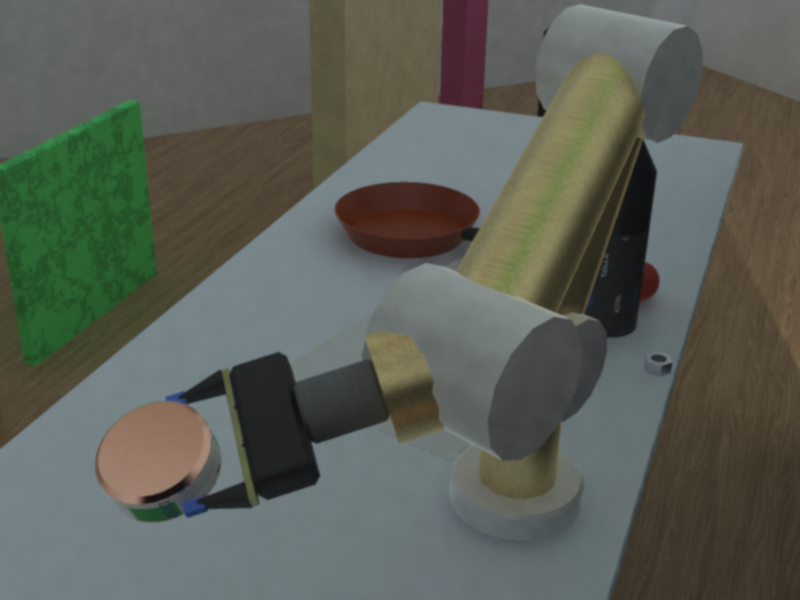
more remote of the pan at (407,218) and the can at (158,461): The pan
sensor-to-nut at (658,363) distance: 1.42 m
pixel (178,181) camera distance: 3.83 m
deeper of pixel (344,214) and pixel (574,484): Pixel (344,214)
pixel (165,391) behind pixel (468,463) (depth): 0.18 m
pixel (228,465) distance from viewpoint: 1.24 m
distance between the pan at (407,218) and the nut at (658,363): 0.59 m
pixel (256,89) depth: 4.37 m
